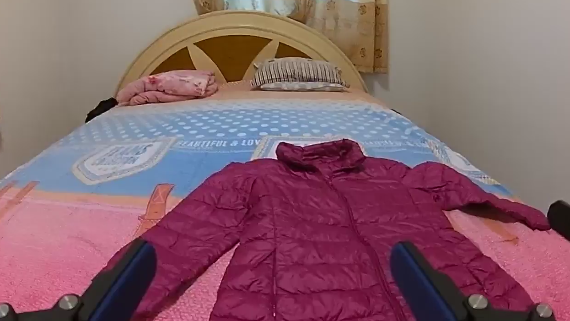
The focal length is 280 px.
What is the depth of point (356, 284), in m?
0.332
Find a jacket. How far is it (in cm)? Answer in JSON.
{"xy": [310, 317], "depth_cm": 29.3}
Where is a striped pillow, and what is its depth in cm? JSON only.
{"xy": [280, 68], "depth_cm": 164.3}
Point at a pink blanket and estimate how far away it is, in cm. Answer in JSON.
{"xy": [176, 85], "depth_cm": 141.0}
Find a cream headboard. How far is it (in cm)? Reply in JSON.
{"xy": [227, 42], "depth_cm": 180.2}
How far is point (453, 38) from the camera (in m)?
1.506
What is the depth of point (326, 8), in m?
1.757
